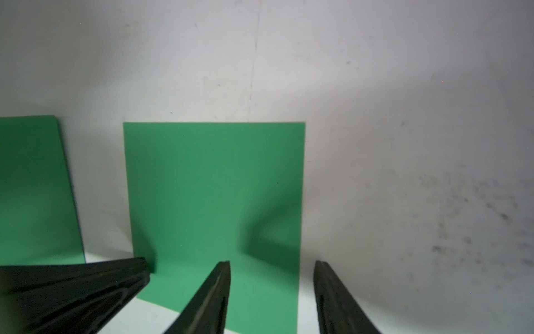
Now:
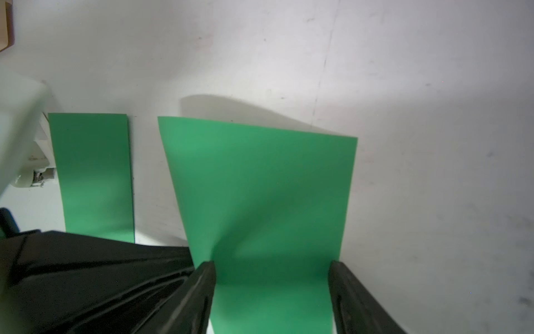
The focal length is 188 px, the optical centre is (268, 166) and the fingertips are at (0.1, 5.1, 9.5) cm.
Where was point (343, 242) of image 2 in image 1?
[302, 229]
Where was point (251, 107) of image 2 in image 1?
[189, 96]
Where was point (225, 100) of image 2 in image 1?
[161, 91]
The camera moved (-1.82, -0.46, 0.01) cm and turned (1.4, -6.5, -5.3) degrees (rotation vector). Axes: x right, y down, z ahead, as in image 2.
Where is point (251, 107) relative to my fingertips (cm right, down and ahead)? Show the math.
Match in image 1: (189, 96)
Lens distortion: small
Corrected for the turn = (189, 96) rotated by (-1.4, 6.5, 5.3) degrees = (220, 98)
Disparity in x = 220 - 251 = -31 px
Pixels from centre = 220 - 268 = -48 px
Depth = (focal length * move right - pixels from centre * move ahead) / disparity = (188 * (-1.82) - (-48) * 0.01) / (-31) = (-342.16 - (-0.48)) / (-31) = -341.68 / (-31) = 11.0 cm
Right of the camera ≈ -1.0 cm
Down from the camera ≈ -3.2 cm
Offset = (right, down, depth) - fingertips = (-1.0, -3.2, 11.0) - (0.1, 5.1, 9.5) = (-1.1, -8.3, 1.5) cm
Between the fingers? no
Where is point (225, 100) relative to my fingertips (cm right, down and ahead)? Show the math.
Match in image 1: (161, 91)
Lens distortion: small
Corrected for the turn = (161, 91) rotated by (-1.4, 6.5, 5.3) degrees = (195, 92)
Disparity in x = 195 - 225 = -30 px
Pixels from centre = 195 - 268 = -73 px
Depth = (focal length * move right - pixels from centre * move ahead) / disparity = (188 * (-1.82) - (-73) * 0.01) / (-30) = (-342.16 - (-0.73)) / (-30) = -341.43 / (-30) = 11.4 cm
Right of the camera ≈ -2.6 cm
Down from the camera ≈ -3.7 cm
Offset = (right, down, depth) - fingertips = (-2.6, -3.7, 11.4) - (0.1, 5.1, 9.5) = (-2.7, -8.8, 1.9) cm
Between the fingers? no
